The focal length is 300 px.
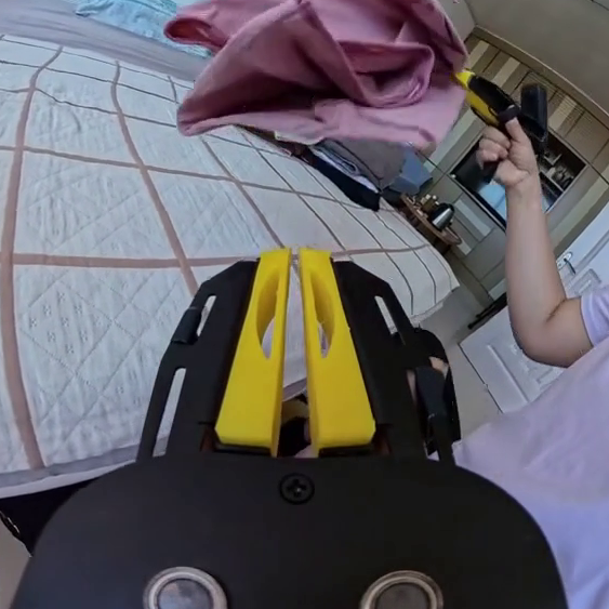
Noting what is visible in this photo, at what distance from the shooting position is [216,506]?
0.160ft

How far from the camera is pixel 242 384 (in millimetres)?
75

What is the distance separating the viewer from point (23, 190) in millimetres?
238

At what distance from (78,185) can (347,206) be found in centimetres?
75.6

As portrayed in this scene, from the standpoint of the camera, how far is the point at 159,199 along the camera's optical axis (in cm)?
38.5

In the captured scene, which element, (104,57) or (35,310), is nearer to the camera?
(35,310)

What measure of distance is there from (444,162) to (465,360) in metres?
2.85

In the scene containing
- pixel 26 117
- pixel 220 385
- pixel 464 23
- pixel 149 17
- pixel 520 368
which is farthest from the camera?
pixel 464 23

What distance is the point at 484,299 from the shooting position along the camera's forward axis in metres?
3.72

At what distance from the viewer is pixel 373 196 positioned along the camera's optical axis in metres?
0.98

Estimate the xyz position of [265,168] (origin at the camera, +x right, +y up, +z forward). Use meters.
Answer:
(-0.096, 0.338, 0.699)

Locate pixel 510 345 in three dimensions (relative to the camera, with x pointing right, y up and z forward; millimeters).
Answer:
(1672, -388, 2168)

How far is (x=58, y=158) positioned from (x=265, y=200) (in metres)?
0.38

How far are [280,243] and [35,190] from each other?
376mm

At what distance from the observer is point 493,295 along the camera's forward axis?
3.74 meters

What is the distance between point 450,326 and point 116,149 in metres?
2.90

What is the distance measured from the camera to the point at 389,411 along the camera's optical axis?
0.232 feet

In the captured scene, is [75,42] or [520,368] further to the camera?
[520,368]

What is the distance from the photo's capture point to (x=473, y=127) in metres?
3.36

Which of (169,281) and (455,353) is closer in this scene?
(169,281)

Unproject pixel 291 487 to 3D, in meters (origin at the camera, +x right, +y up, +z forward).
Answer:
(-0.002, -0.037, 0.055)

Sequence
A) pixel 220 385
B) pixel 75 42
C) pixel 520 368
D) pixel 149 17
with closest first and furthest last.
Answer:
pixel 220 385
pixel 75 42
pixel 149 17
pixel 520 368
